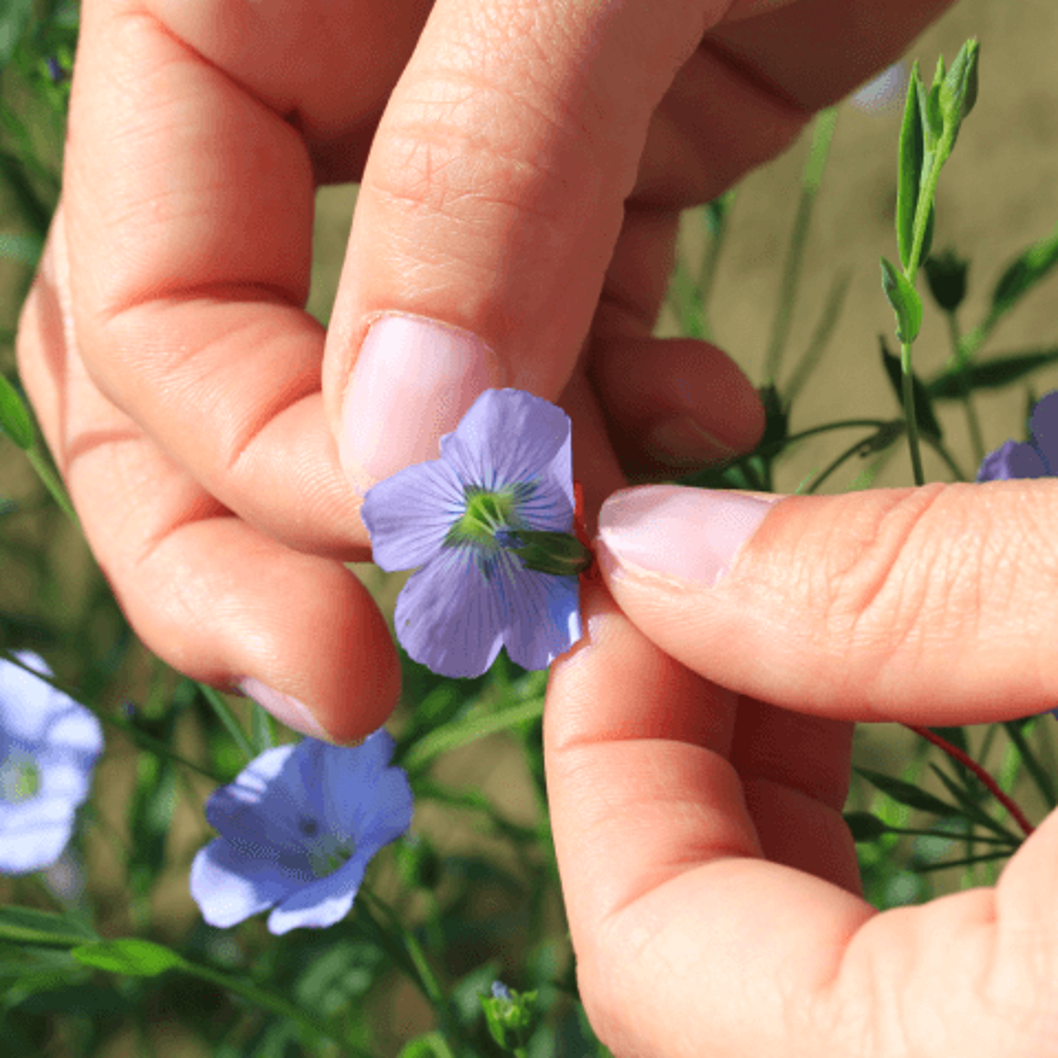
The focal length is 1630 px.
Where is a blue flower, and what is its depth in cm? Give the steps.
Location: (481, 538)
Edge pixels: (461, 675), (503, 391)
Span in the image = √((503 − 461)² + (675 − 391)²) = 287 px
Real span ≈ 2.1 cm
Distance = focal length × real span ÷ span in the image = 1630 × 2.1 ÷ 287 = 11.9 cm
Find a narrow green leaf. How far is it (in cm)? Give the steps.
Location: (909, 168)
Edge pixels: (904, 267), (915, 65)
Span in the image = √((915 − 904)² + (267 − 65)²) = 202 px
Real span ≈ 1.5 cm
Distance = focal length × real span ÷ span in the image = 1630 × 1.5 ÷ 202 = 12.1 cm
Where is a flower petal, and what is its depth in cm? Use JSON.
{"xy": [450, 616], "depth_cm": 12.3}
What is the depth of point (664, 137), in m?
0.167
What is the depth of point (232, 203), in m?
0.142
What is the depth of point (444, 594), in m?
0.123
